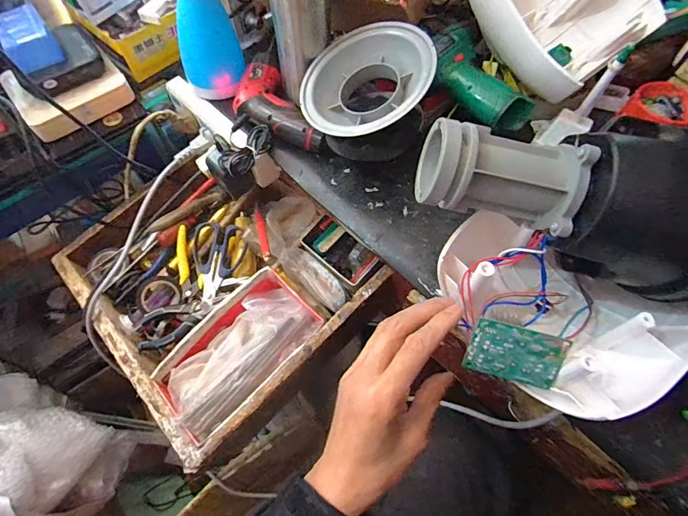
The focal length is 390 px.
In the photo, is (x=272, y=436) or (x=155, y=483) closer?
(x=272, y=436)

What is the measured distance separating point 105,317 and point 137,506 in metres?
0.57

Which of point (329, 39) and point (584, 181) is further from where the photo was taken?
point (329, 39)

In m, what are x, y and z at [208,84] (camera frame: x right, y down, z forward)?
(-0.187, -0.239, 0.537)

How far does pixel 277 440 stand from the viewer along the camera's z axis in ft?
2.53

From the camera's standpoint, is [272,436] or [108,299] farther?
[272,436]

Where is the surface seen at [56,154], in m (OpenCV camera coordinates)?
(-0.406, -0.146, 0.549)

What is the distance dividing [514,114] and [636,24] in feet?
0.55

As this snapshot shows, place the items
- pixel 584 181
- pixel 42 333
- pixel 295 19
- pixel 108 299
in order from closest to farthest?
pixel 584 181
pixel 295 19
pixel 108 299
pixel 42 333

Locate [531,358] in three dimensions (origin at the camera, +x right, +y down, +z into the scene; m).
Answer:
(0.147, 0.079, 0.312)

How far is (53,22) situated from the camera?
63.3 centimetres

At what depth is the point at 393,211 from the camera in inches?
18.51

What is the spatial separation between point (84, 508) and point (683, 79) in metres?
1.09

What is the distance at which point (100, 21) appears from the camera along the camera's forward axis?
0.54 metres

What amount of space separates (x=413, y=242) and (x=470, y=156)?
0.18 m

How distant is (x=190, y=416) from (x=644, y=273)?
0.48 m

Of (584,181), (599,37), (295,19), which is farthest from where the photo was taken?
(599,37)

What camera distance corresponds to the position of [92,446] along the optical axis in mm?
649

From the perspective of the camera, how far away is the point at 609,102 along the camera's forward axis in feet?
1.80

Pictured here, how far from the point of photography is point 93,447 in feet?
2.14

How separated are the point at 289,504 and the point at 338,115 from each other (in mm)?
390

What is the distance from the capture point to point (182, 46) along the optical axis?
510 mm

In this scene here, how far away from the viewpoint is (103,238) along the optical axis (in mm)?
600
